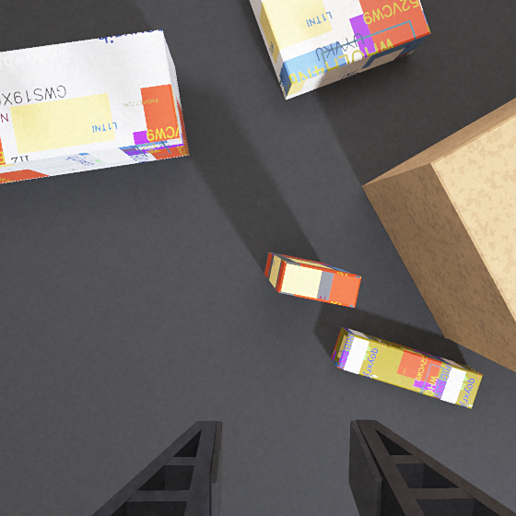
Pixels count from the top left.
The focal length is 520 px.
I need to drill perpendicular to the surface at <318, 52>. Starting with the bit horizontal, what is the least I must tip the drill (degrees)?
90
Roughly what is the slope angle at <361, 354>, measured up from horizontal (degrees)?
0
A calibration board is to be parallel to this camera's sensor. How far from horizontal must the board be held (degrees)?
4
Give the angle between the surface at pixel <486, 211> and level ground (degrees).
0
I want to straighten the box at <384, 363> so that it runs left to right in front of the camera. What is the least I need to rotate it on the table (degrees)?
18
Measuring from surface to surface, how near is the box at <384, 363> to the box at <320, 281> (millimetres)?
27
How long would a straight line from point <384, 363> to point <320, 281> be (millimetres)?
96
